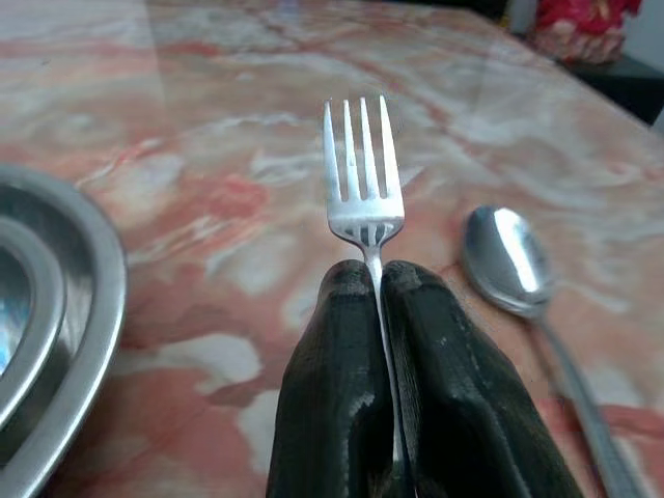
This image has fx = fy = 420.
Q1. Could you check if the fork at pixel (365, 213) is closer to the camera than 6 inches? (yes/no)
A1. Yes.

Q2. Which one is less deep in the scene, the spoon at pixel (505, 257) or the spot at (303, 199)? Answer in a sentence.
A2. Checking the spoon at pixel (505, 257) against the spot at (303, 199), the one with less depth is the spoon at pixel (505, 257).

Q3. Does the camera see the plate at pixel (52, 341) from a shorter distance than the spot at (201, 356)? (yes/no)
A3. Yes.

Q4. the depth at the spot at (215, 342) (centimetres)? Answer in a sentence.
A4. The spot at (215, 342) lies at roughly 15.7 centimetres from the camera.

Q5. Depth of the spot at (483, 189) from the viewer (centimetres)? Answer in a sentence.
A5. In this image, the depth of the spot at (483, 189) is roughly 26.0 centimetres.

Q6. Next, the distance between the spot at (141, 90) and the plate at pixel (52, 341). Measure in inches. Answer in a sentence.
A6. Measured in 3D, the distance from the spot at (141, 90) to the plate at pixel (52, 341) is 11.5 inches.

